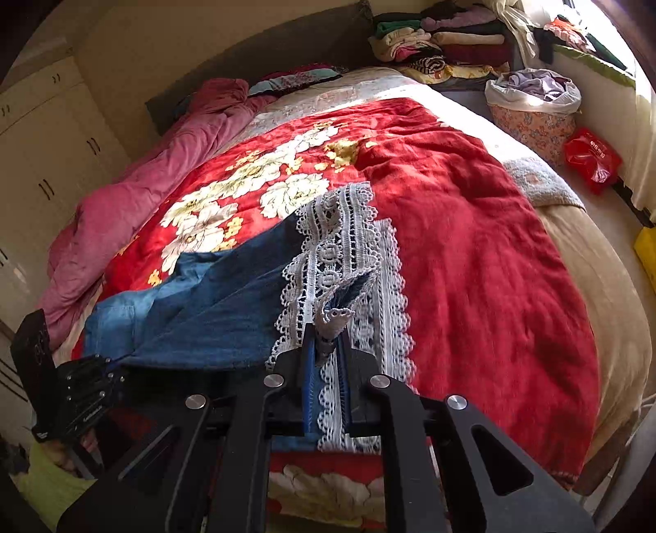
Estimate the distance between the camera and pixel (280,273).
[A] 0.29 m [B] 0.18 m
[B]
Does pixel (119,269) appear closer to the camera than pixel (372,476) in this picture?
[A] No [B] Yes
[A]
Estimate how far from the lens pixel (188,91) is.
[A] 1.55 m [B] 3.14 m
[A]
Check the photo: how much farther is pixel (266,250) than pixel (236,355)?
[A] 0.03 m [B] 0.06 m
[B]
Give an estimate of the distance between pixel (266,250) and pixel (188,91).
[A] 1.43 m [B] 2.35 m [C] 3.88 m [D] 6.39 m
[B]
Find the depth of pixel (133,210).
[A] 0.56 m [B] 0.26 m [C] 0.82 m [D] 0.38 m
[A]
what's the real distance pixel (236,355) to pixel (372,476)
[A] 0.13 m [B] 0.50 m [C] 0.25 m [D] 0.99 m
[A]
